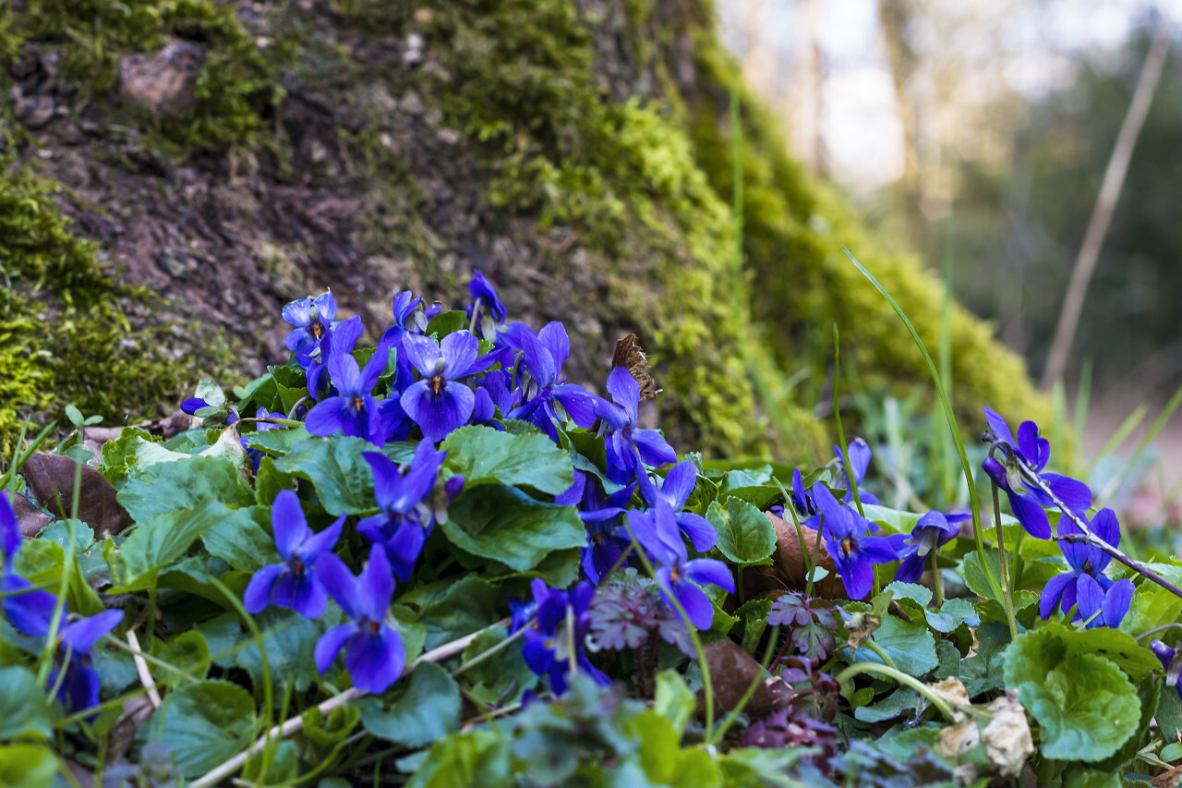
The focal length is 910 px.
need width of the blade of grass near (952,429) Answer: 0.2 cm
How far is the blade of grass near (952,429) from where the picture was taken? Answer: 15.2 cm
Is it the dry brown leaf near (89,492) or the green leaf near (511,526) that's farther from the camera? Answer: the dry brown leaf
